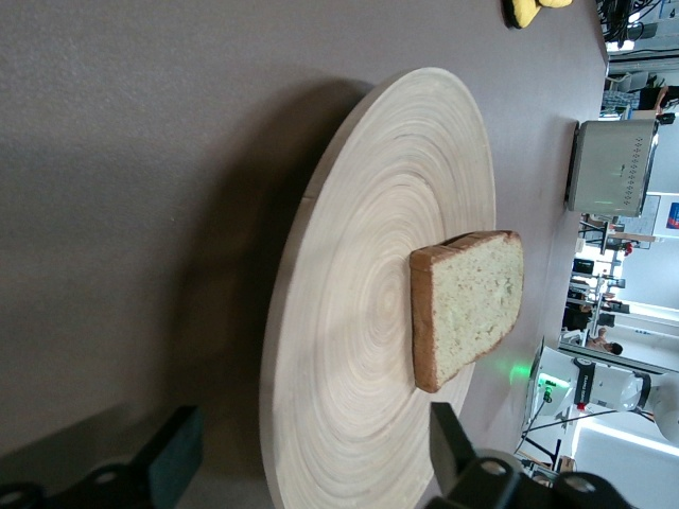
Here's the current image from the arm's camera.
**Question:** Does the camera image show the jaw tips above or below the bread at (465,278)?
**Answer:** below

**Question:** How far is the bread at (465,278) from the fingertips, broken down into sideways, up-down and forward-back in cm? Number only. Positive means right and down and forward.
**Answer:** [+10.9, -3.2, +17.0]

